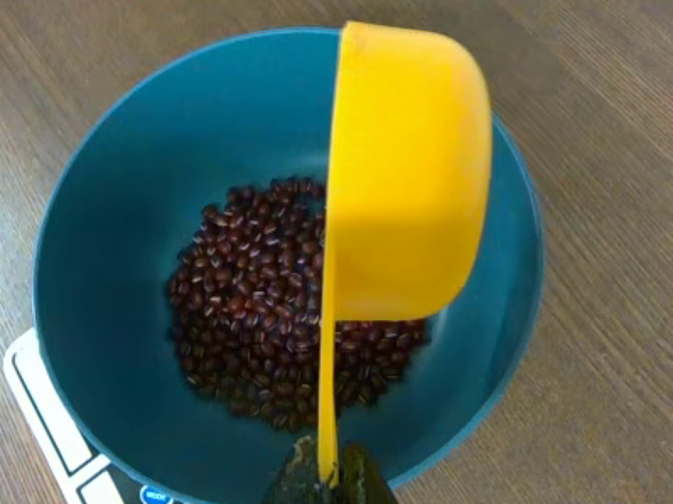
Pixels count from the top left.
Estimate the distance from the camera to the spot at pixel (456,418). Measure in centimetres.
I'd say 17cm.
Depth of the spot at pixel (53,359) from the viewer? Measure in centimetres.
It's roughly 17cm from the lens.
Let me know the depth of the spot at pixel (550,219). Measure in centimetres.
The spot at pixel (550,219) sits about 28cm away.
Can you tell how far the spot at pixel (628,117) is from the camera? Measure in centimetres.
Estimated at 30cm.
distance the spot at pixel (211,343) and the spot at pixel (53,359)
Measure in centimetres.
7cm or so.
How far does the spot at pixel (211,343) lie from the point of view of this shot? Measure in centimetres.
The camera is 23cm from the spot at pixel (211,343).
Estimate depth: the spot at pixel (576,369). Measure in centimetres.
26cm or so.
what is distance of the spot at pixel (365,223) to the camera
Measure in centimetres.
Roughly 10cm from the viewpoint.
